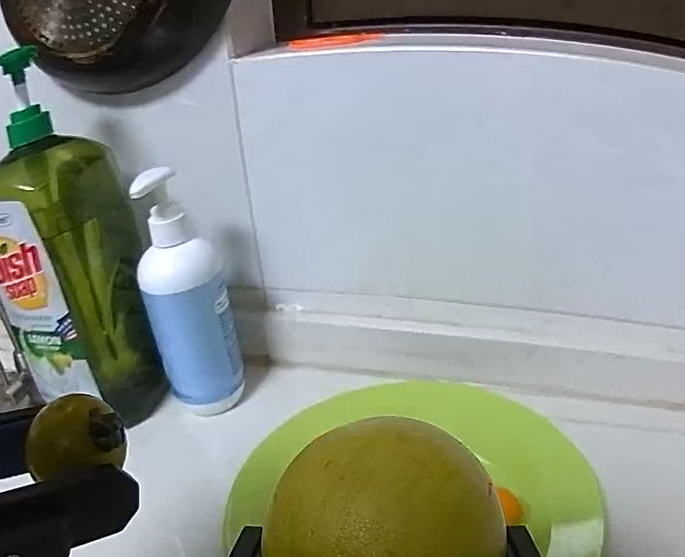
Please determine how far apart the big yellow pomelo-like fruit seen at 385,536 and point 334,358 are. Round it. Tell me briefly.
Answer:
36cm
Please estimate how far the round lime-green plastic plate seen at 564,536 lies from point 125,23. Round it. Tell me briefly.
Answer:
~42cm
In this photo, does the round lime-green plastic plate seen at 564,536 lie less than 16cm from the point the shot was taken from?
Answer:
No.
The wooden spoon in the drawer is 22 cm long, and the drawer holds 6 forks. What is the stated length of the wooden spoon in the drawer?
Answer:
22 cm
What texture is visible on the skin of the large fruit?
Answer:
The skin is finely speckled with small dots and pores.
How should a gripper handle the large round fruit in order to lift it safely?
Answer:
It should grasp the fruit gently around its widest part, using even pressure from both sides.
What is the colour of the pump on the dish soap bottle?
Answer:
Green
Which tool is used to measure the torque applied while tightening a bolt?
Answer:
A torque wrench
